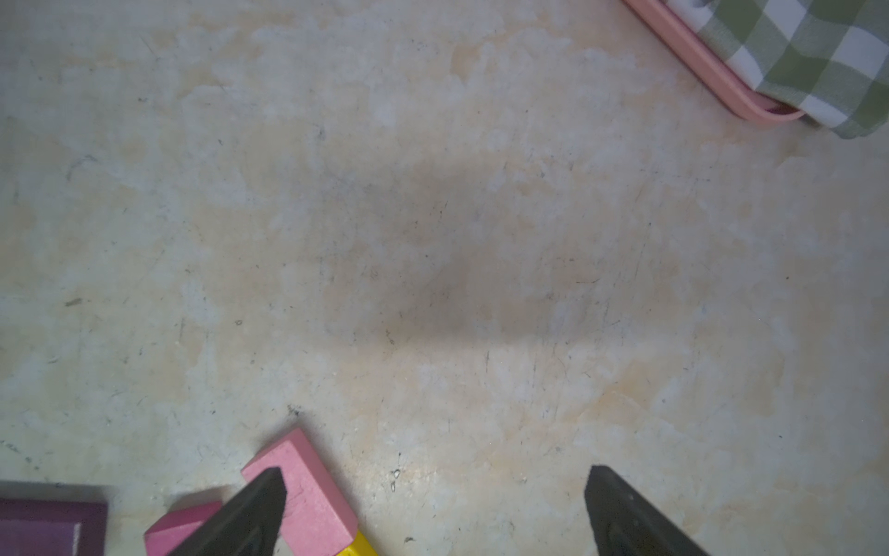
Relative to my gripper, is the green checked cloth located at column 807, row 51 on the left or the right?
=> From what I can see, right.
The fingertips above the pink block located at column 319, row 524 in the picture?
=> Yes.
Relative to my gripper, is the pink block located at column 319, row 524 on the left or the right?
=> From what I can see, left.
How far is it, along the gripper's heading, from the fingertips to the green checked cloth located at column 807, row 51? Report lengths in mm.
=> The green checked cloth located at column 807, row 51 is 157 mm ahead.
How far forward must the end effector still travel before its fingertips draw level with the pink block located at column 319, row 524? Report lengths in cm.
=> 2.7 cm forward.
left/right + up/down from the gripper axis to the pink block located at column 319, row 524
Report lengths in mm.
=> The sideways and vertical offset from the gripper's axis to the pink block located at column 319, row 524 is 60 mm left and 77 mm down.
